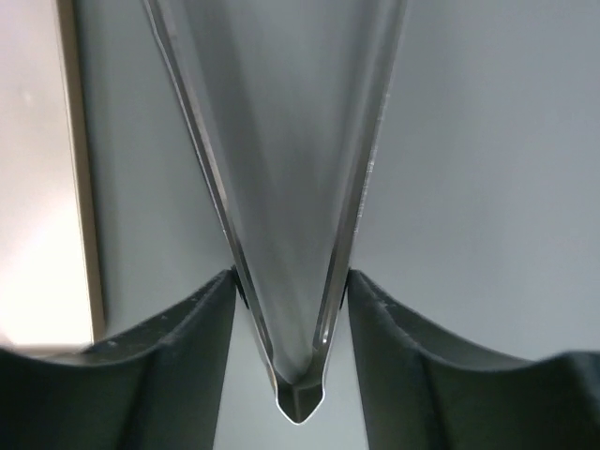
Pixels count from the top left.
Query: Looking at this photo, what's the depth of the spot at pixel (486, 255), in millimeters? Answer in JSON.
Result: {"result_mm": 163}
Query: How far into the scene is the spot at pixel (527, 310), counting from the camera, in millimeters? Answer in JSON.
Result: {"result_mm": 174}
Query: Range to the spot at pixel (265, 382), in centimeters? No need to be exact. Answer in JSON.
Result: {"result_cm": 18}
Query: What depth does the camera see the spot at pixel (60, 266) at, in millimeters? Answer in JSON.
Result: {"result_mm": 153}
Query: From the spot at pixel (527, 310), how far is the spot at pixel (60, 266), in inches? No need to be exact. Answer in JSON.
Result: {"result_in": 8}
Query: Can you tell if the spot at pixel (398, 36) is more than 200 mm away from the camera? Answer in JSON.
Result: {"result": false}
